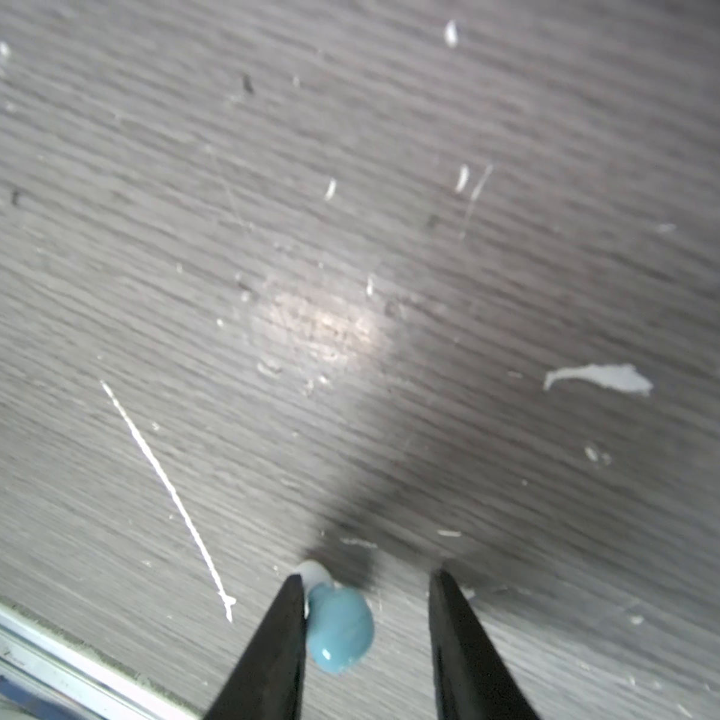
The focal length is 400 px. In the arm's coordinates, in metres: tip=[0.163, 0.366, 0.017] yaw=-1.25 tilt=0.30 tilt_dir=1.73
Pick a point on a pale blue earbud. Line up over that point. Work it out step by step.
Pale blue earbud: pixel (338, 629)
Where the gripper would land: (377, 592)
Offset right in the image: about -0.005 m
Offset up in the image: about 0.001 m
Image right, in the arm's axes = (cos(yaw), sin(yaw)) = (cos(-1.25), sin(-1.25)) = (0.315, -0.949)
Image up, in the arm's axes = (-sin(yaw), cos(yaw)) = (0.949, 0.315)
Move = offset right * image right + offset up * image up = -0.005 * (0.315, -0.949) + 0.001 * (0.949, 0.315) = (-0.001, 0.005) m
Goal = tip + move = (0.163, 0.366) + (-0.001, 0.005) = (0.162, 0.371) m
Length of the move = sqrt((-0.001)^2 + 0.005^2) = 0.005 m
Lined up before moving (within 0.02 m)? 0.005 < 0.02, so yes
